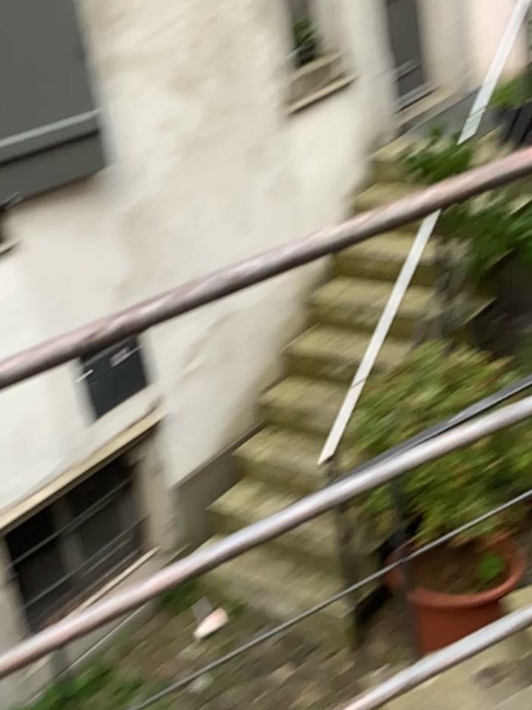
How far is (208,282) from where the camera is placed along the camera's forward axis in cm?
144

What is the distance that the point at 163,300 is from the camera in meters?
1.39

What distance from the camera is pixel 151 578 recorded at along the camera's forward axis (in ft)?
4.65

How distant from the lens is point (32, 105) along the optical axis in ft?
16.3

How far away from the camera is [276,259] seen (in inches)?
54.8

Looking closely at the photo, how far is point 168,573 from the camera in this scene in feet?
4.63
